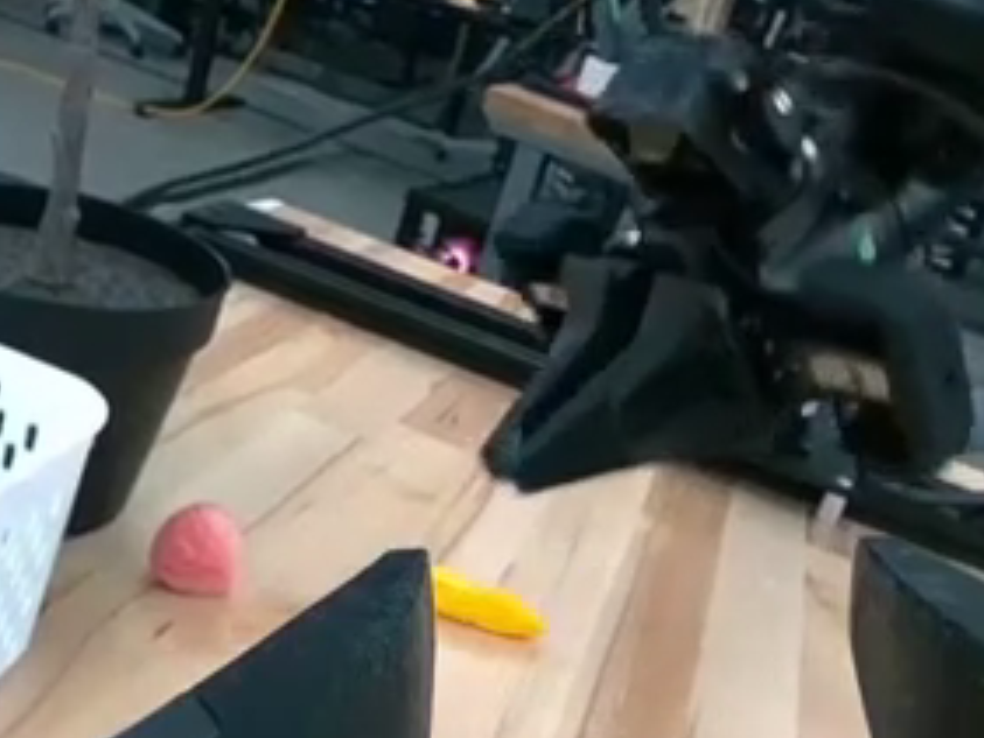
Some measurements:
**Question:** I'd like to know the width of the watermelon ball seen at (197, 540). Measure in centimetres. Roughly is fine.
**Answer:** 3

